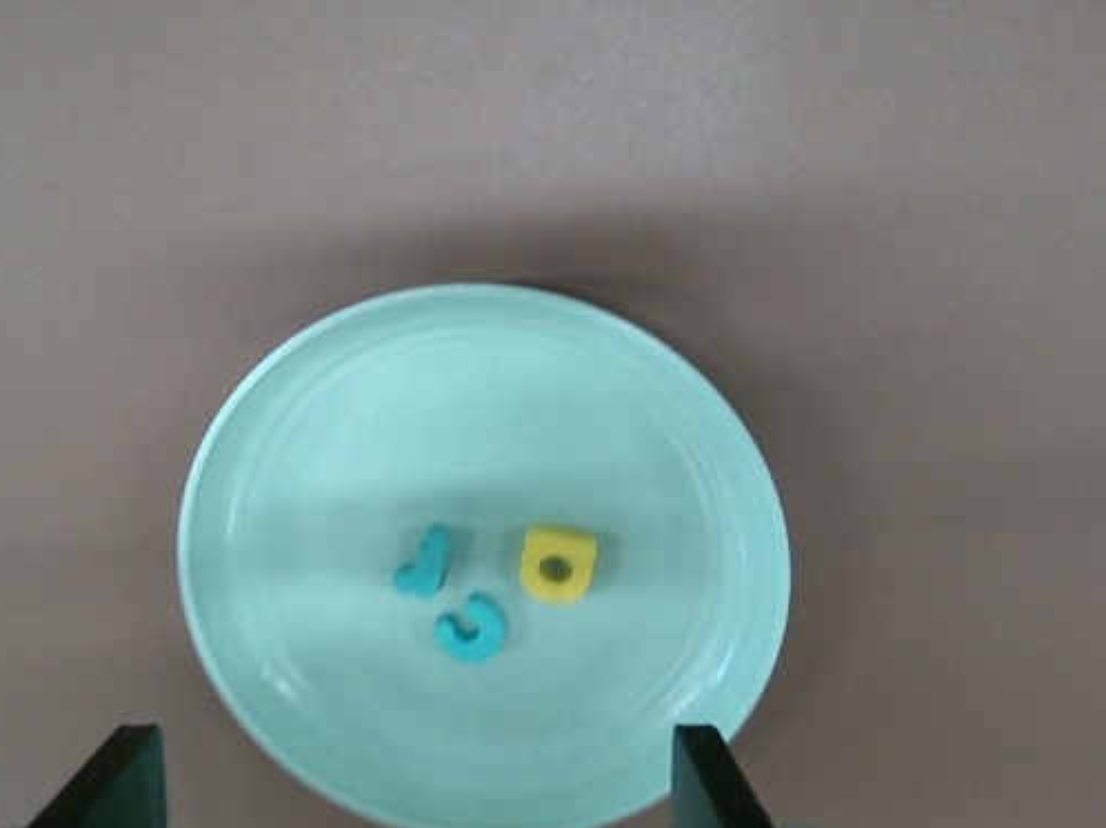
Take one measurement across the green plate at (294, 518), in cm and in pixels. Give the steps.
Real size ≈ 19.6 cm
Opposite edges: (178, 563), (789, 563)
Size in pixels = 789 - 178 = 611 px
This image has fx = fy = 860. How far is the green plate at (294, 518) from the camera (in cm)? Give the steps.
Distance from the camera = focal length * real size / size in pixels = 860 * 19.6 / 611 = 27.6 cm
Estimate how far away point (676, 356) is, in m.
0.255
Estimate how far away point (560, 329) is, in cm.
26.5
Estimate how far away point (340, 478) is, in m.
0.293
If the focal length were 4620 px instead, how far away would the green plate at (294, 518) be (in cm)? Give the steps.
Distance from the camera = focal length * real size / size in pixels = 4620 * 19.6 / 611 = 148.2 cm
